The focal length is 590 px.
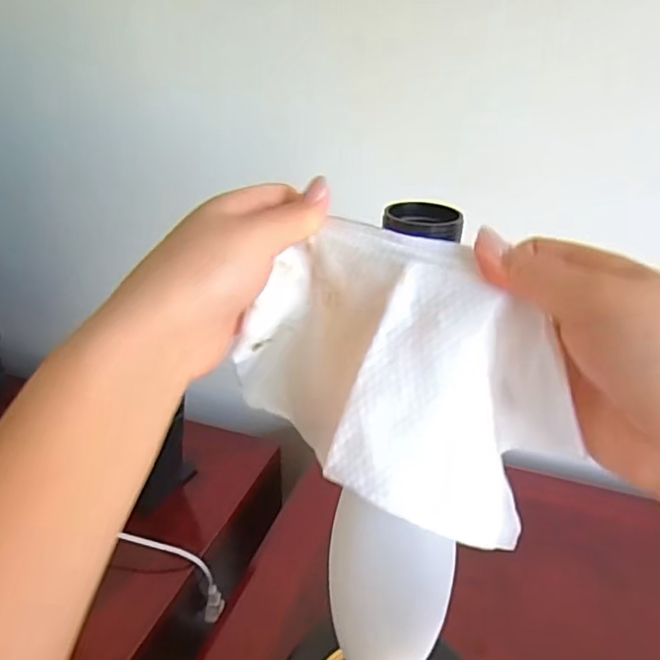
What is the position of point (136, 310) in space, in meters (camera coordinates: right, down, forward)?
(-0.077, -0.008, 0.233)

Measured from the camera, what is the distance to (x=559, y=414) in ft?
0.802

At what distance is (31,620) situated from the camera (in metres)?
0.223

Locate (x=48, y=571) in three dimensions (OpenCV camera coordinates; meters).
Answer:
(-0.109, 0.094, 0.227)

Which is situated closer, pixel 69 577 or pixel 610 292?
pixel 610 292

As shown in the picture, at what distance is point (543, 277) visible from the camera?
228mm

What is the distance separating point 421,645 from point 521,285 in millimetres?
297

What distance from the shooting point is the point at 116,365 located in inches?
9.08

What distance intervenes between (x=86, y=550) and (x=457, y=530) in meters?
0.155

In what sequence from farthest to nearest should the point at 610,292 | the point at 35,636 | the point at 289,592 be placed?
the point at 289,592, the point at 35,636, the point at 610,292

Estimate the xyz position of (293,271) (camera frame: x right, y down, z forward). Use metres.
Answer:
(-0.019, -0.030, 0.303)

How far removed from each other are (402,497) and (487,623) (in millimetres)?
430

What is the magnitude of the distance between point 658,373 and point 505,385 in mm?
87

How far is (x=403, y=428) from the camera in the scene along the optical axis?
24.7 centimetres

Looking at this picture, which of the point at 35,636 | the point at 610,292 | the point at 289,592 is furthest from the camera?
the point at 289,592

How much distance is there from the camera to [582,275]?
0.216 metres

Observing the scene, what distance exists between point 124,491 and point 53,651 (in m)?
0.068

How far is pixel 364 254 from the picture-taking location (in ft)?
0.909

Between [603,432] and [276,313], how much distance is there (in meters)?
0.164

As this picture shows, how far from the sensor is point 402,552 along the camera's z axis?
38.9cm

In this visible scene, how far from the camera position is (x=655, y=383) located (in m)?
0.198

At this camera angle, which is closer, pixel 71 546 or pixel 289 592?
pixel 71 546

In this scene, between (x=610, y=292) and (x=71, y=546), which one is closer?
(x=610, y=292)
